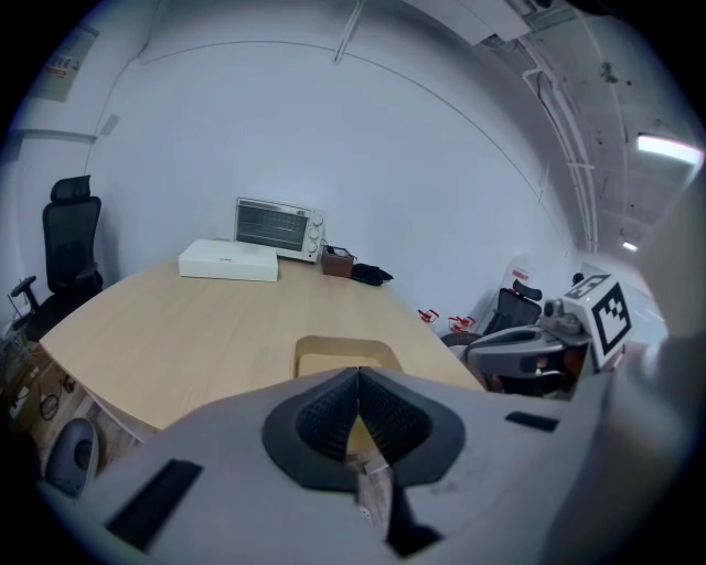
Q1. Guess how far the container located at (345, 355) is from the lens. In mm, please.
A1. 308 mm

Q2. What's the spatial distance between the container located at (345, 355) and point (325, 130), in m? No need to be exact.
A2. 1.14 m

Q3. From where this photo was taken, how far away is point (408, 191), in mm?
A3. 1011 mm

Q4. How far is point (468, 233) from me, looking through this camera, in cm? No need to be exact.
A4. 124 cm

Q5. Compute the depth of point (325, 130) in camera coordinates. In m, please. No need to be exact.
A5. 0.77 m

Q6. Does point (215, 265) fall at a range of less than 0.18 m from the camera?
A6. No

